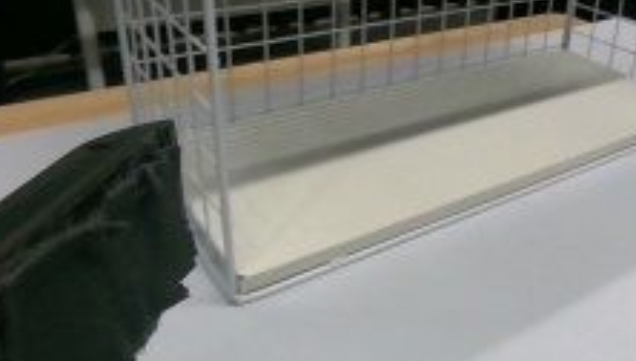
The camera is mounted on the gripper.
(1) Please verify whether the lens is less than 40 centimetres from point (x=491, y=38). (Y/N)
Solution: N
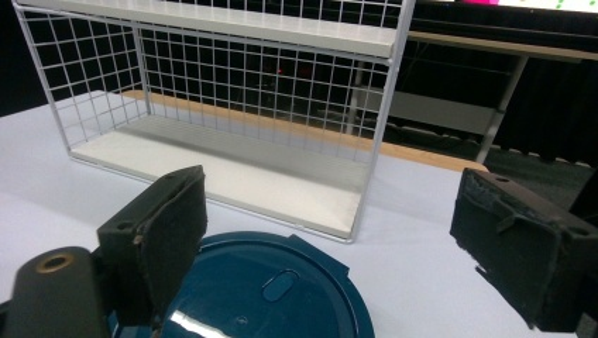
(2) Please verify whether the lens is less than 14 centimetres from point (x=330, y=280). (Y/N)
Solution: N
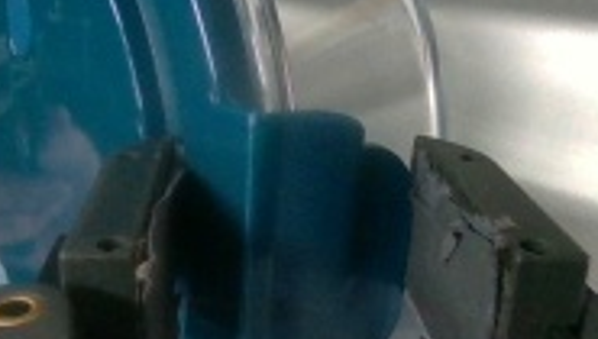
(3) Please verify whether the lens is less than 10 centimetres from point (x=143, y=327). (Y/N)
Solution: Y
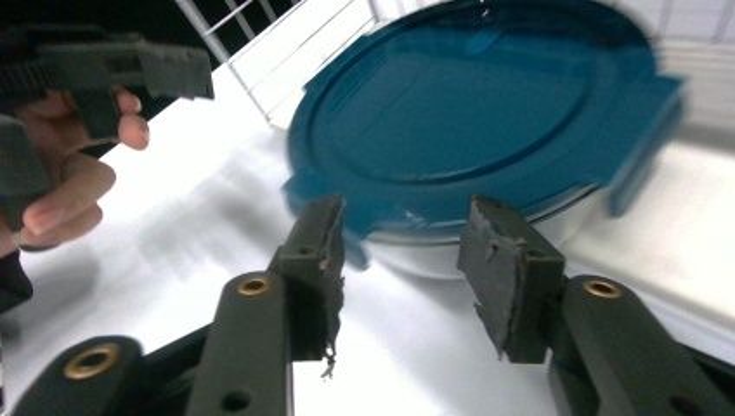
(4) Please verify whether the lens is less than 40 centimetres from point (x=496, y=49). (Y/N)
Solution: Y
